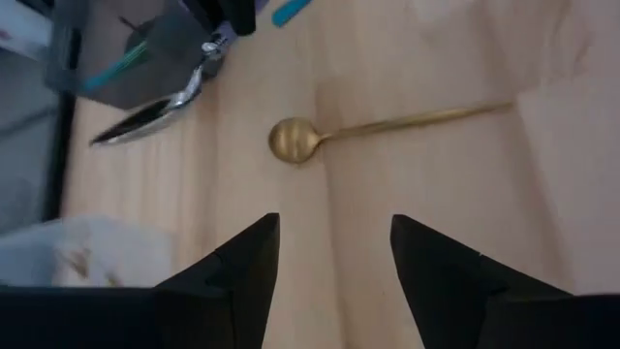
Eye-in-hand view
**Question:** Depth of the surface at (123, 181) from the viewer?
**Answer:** roughly 36.4cm

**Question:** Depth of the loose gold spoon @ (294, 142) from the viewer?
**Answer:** roughly 25.8cm

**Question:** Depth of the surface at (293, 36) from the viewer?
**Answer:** roughly 30.0cm

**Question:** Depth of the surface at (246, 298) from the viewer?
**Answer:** roughly 6.8cm

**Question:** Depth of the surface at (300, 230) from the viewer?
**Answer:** roughly 25.0cm

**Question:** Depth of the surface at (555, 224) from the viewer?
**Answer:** roughly 17.9cm

